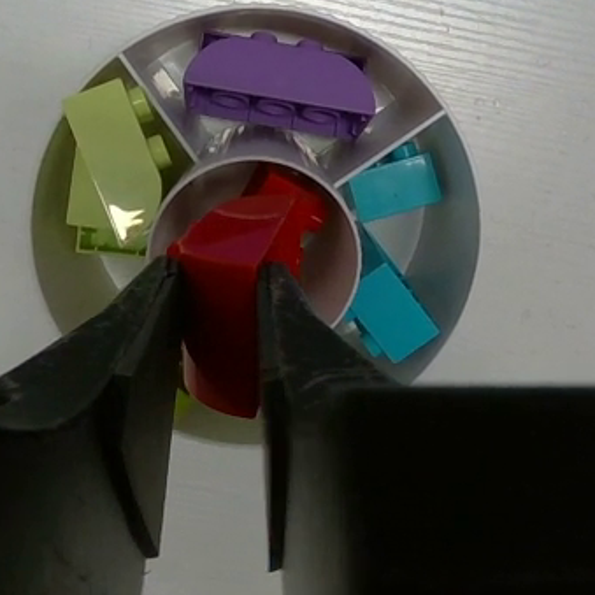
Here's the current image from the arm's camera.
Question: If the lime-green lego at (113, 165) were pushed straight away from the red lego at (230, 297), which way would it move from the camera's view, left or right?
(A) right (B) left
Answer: B

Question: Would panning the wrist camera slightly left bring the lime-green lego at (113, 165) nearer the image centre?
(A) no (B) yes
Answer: B

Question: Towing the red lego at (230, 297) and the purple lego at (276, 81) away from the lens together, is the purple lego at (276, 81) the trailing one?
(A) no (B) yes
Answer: A

